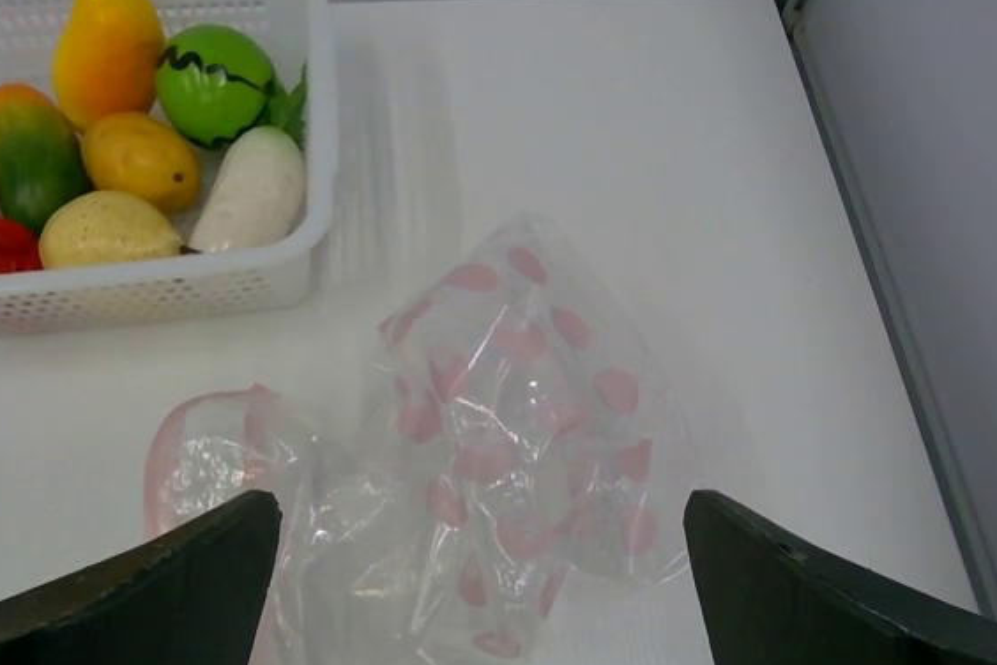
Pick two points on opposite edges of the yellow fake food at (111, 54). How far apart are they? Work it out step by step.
True size ~ 6.6 cm
Opposite edges: (55, 54), (159, 54)
Apparent size = 159 - 55 = 104 px
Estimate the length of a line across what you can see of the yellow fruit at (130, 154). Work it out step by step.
True size ~ 8.0 cm
Opposite edges: (83, 138), (198, 178)
Apparent size = sqrt((198 - 83)**2 + (178 - 138)**2) = 122 px
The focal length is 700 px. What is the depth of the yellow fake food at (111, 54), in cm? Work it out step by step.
Depth = focal length * true size / apparent size = 700 * 6.6 / 104 = 44.4 cm
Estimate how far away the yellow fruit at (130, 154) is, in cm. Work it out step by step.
Depth = focal length * true size / apparent size = 700 * 8.0 / 122 = 45.9 cm
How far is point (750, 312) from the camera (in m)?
0.482
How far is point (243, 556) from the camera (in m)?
0.127
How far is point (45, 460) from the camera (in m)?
0.428
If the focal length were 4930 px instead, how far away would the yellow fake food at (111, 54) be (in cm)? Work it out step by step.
Depth = focal length * true size / apparent size = 4930 * 6.6 / 104 = 312.9 cm
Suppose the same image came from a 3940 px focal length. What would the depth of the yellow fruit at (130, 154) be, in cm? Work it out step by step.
Depth = focal length * true size / apparent size = 3940 * 8.0 / 122 = 258.4 cm
